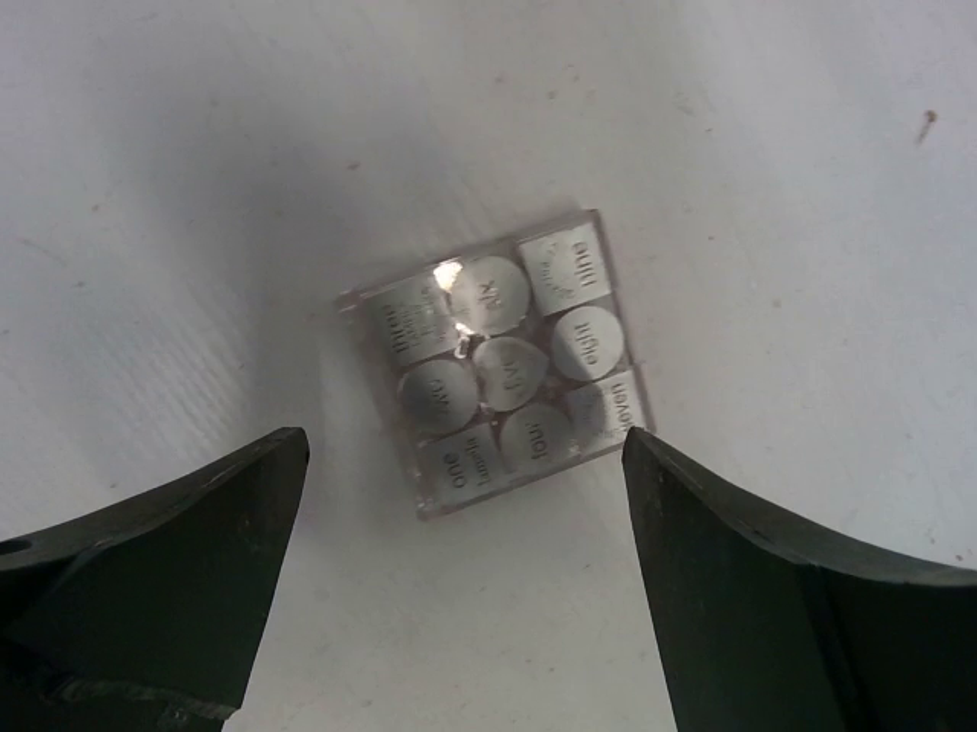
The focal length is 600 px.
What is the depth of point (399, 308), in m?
0.157
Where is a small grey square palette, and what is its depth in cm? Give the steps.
Position in the image: (496, 366)
Edge pixels: (381, 409), (619, 320)
Size in the image = √((619 - 381)² + (409 - 320)²) = 254 px
Actual size ≈ 7.0 cm
Depth = focal length · actual size / size in the image = 600 · 7.0 / 254 = 16.5 cm
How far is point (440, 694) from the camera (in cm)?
18.8
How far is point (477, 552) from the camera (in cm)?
17.9
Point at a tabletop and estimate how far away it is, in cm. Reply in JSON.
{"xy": [794, 138], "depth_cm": 16.6}
